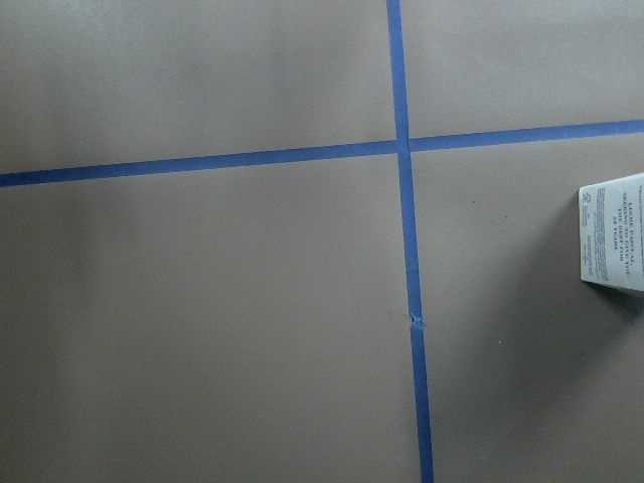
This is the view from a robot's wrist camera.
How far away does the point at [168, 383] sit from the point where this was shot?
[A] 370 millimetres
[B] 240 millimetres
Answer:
[A] 370 millimetres
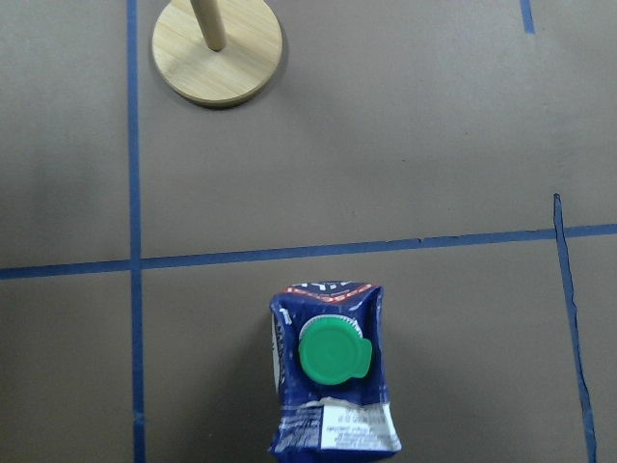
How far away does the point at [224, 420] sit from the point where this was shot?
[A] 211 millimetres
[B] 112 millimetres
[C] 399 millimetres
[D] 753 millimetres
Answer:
[C] 399 millimetres
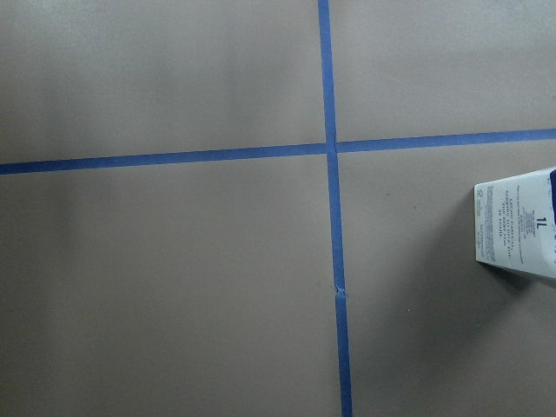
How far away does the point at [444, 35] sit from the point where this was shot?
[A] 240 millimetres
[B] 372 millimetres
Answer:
[B] 372 millimetres
